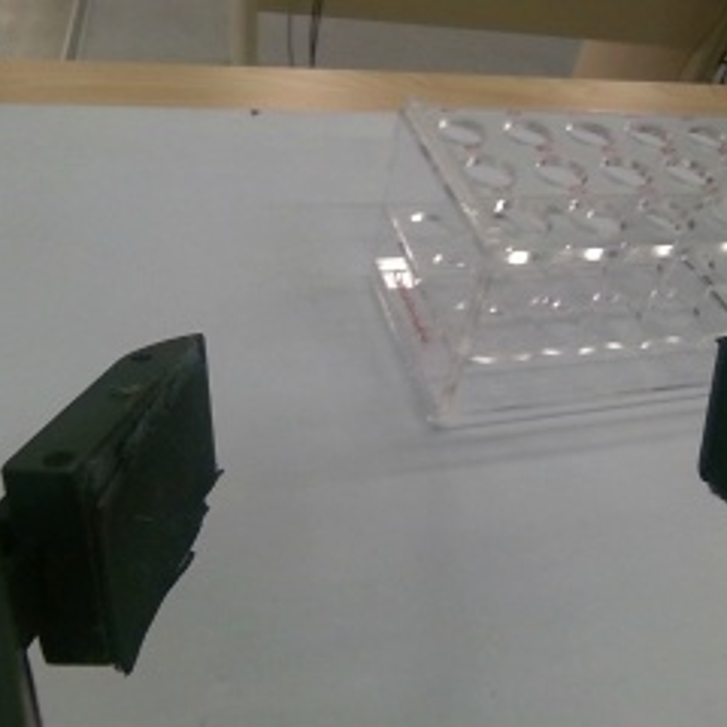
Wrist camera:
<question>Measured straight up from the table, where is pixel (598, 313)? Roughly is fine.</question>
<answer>~0.04 meters</answer>
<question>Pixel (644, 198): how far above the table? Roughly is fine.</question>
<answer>~0.07 meters</answer>
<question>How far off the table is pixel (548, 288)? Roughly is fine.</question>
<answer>~0.04 meters</answer>
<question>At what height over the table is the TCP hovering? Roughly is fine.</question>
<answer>~0.08 meters</answer>
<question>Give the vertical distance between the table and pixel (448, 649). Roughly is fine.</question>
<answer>~0.00 meters</answer>
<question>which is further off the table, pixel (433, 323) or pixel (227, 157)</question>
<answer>Pixel (433, 323)</answer>
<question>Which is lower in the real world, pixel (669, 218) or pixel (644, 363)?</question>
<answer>Pixel (644, 363)</answer>
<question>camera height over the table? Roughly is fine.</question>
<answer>~0.16 meters</answer>
